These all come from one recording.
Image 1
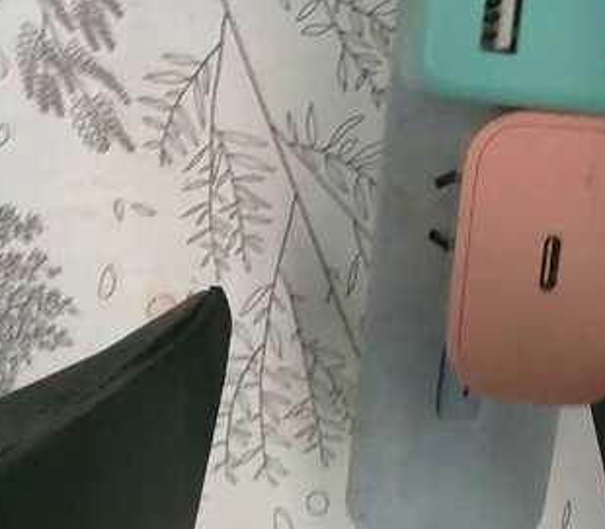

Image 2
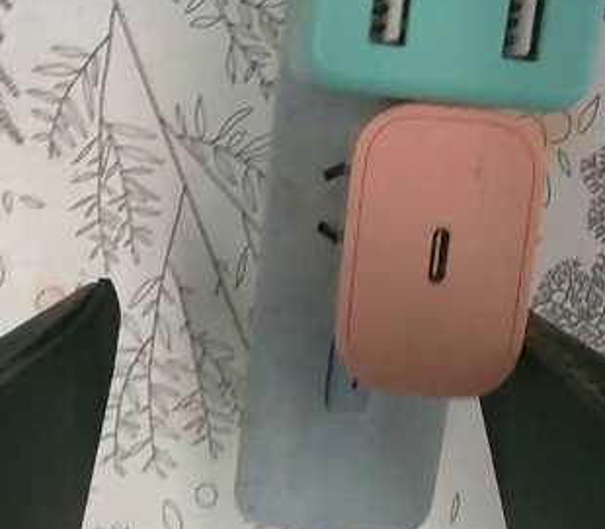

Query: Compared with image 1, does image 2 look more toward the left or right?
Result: right
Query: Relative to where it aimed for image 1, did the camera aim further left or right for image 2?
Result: right
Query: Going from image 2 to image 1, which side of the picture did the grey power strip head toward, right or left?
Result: right
